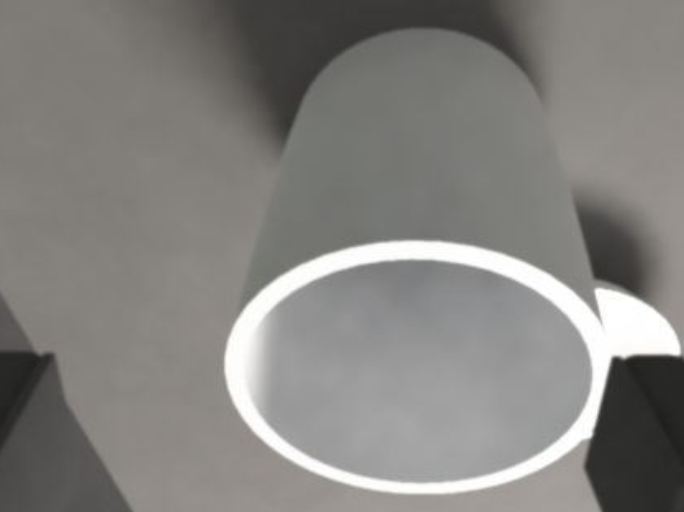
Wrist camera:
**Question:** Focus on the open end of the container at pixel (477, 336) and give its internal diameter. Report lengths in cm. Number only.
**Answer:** 10

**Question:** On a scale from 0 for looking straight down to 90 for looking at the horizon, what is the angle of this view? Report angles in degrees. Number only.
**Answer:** 41

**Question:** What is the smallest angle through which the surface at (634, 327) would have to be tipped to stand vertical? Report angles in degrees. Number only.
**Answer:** 46

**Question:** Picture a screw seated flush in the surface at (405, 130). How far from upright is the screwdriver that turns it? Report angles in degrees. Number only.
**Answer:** 89

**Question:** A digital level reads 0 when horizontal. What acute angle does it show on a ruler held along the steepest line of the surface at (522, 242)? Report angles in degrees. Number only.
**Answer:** 90

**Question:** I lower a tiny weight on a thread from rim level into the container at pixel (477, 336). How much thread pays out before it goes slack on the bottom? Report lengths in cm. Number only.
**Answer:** 12

